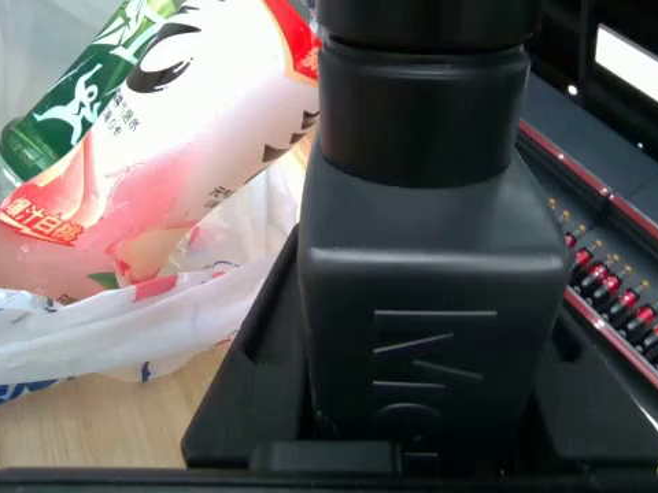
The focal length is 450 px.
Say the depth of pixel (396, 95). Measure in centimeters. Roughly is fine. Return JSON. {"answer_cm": 6}
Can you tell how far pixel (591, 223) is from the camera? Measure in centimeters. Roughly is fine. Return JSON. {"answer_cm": 201}
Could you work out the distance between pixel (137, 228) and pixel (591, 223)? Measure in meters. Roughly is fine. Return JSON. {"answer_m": 2.26}
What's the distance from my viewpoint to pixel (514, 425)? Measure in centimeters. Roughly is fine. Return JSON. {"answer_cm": 7}
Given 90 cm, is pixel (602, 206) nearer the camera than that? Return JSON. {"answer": false}
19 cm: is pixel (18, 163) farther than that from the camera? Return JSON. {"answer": true}
